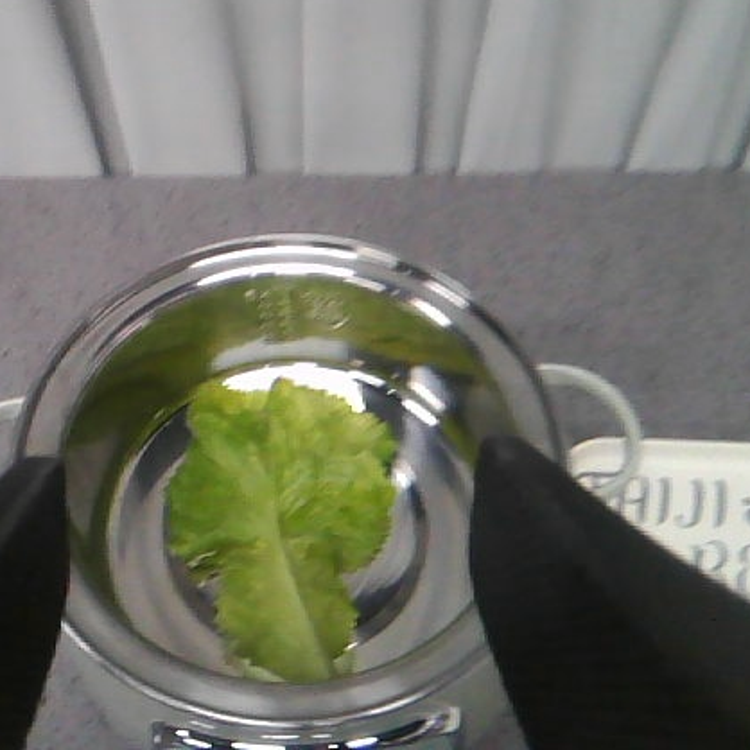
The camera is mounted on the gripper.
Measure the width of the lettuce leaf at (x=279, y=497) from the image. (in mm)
103 millimetres
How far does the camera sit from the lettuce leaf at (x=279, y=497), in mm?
424 millimetres
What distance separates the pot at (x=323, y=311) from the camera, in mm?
467 millimetres
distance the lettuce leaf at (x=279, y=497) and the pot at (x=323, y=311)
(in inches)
4.0 inches
